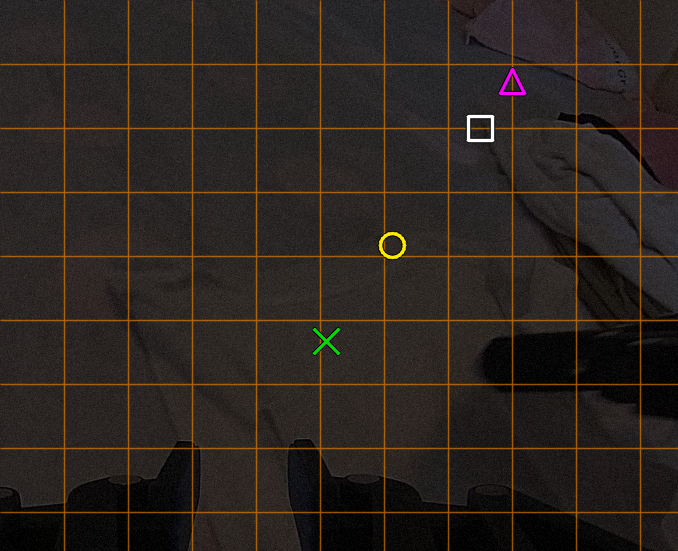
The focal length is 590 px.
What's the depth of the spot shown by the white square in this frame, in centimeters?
60.7
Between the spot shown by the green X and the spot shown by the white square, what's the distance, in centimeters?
38.0
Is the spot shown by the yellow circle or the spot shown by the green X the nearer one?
spot shown by the green X
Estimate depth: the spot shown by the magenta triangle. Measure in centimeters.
77.7
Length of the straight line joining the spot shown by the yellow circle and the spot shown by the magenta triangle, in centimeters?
50.2
